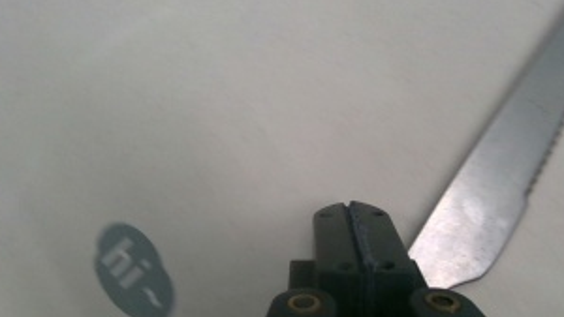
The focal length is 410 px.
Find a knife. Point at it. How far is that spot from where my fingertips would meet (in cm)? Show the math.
Where the fingertips would meet: at (341, 244), depth ≈ 11.2 cm
Knife: at (516, 167), depth ≈ 11.2 cm
Forward = object depth - fingertip depth = 11.2 - 11.2 = 0.0 cm
Right of the fingertips ≈ 4.8 cm
Down from the fingertips ≈ -2.1 cm
Total distance = sqrt(forward^2 + right^2 + down^2) = sqrt(0.0^2 + 4.8^2 + (-2.1)^2) = 5.2 cm
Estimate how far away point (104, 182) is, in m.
0.120
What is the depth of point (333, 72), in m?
0.120
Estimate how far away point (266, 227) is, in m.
0.114
